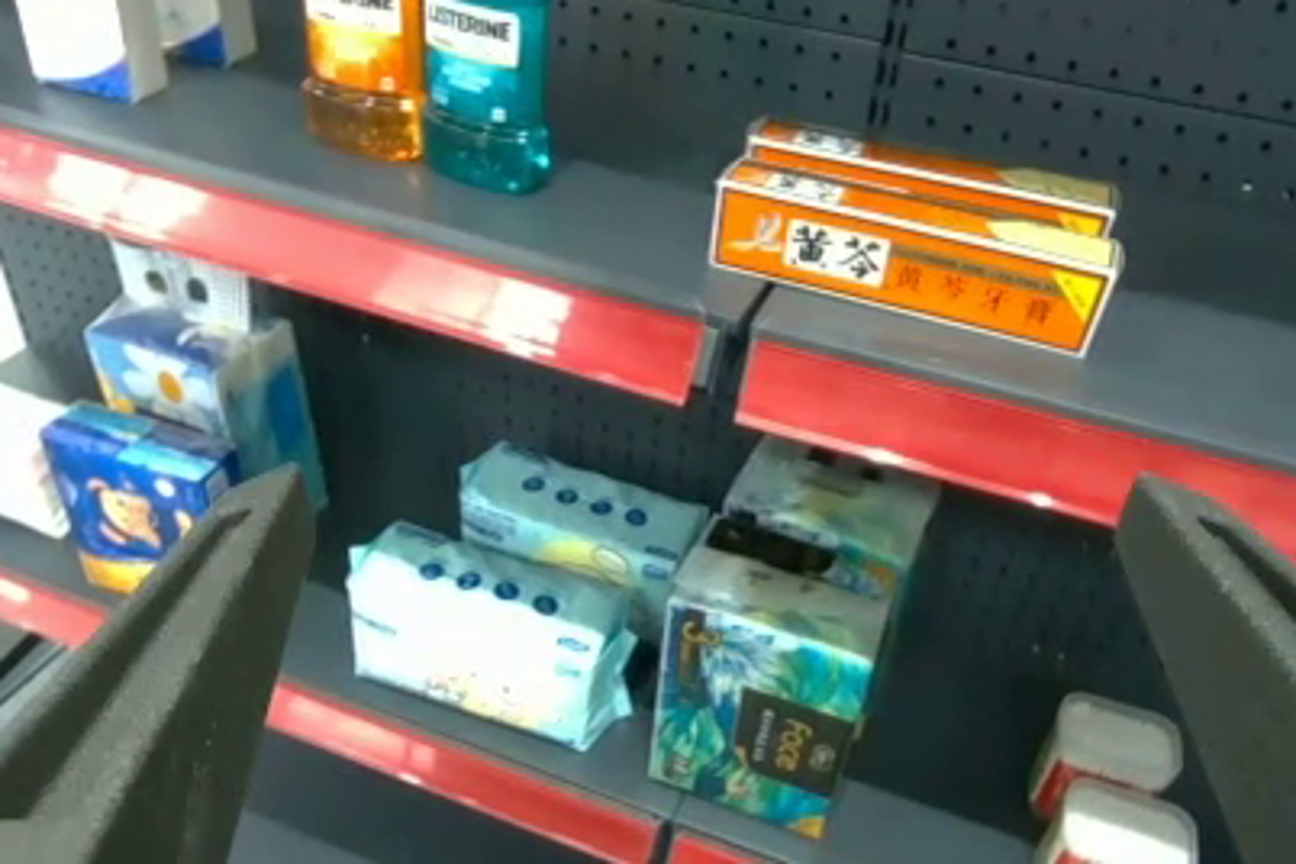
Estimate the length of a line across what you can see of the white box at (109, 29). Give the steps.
Real size ≈ 7.6 cm
Edges: (24, 29), (156, 29)
Size in the image = 156 - 24 = 132 px
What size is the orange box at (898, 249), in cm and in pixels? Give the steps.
Real size ≈ 18.6 cm
Edges: (717, 205), (1108, 301)
Size in the image = √((1108 - 717)² + (301 - 205)²) = 403 px
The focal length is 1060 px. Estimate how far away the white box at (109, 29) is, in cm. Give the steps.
Distance from the camera = focal length × real size / size in the image = 1060 × 7.6 / 132 = 61.0 cm
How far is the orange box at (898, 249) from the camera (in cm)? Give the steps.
Distance from the camera = focal length × real size / size in the image = 1060 × 18.6 / 403 = 48.9 cm
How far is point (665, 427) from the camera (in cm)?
86.9
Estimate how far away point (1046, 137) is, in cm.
65.4
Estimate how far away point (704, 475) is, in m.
0.88
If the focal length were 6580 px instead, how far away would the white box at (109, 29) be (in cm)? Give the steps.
Distance from the camera = focal length × real size / size in the image = 6580 × 7.6 / 132 = 378.8 cm
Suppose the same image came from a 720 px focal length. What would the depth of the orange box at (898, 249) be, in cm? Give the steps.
Distance from the camera = focal length × real size / size in the image = 720 × 18.6 / 403 = 33.2 cm
